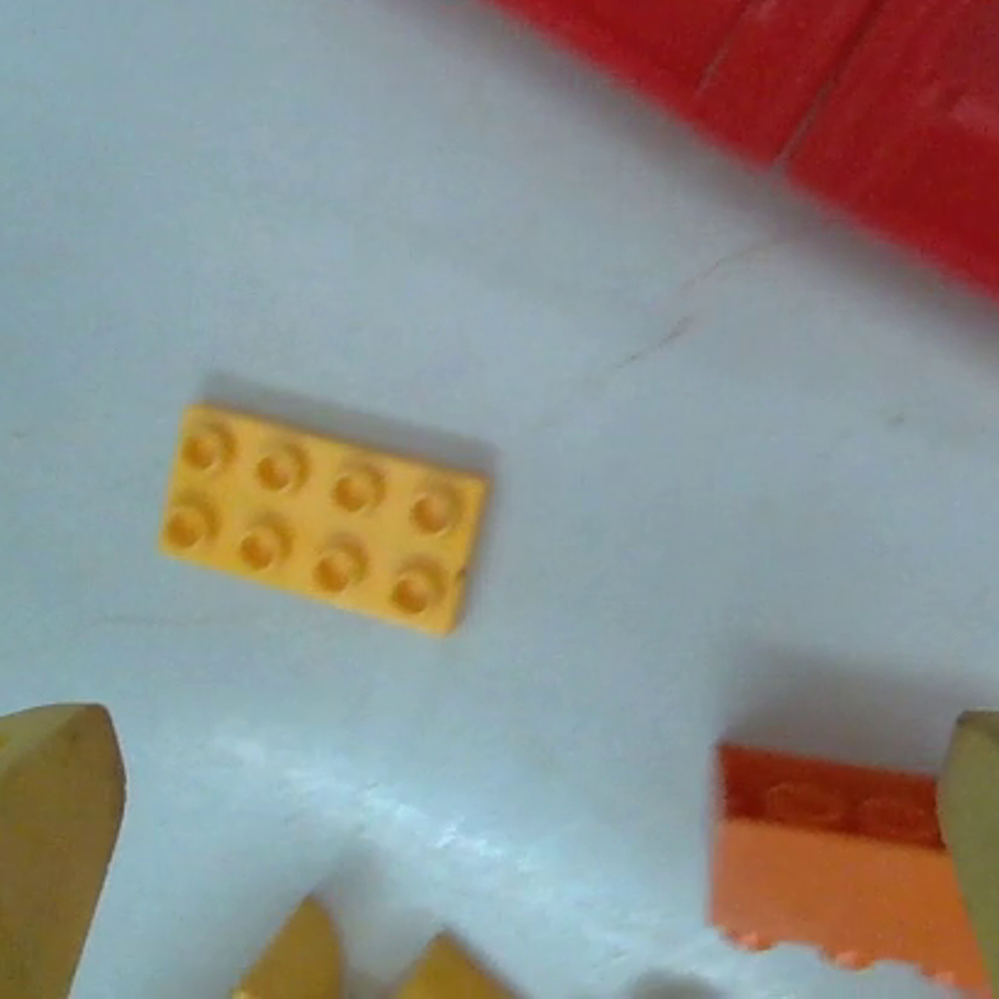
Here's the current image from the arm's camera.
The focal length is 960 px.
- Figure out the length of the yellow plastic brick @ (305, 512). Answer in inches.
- approximately 2.5 inches
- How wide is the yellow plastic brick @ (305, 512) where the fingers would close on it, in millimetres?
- approximately 31 millimetres
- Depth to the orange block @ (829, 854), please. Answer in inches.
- approximately 6.0 inches
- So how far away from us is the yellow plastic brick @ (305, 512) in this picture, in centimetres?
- approximately 18.8 centimetres
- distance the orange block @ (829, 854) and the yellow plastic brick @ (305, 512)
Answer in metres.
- approximately 0.111 metres
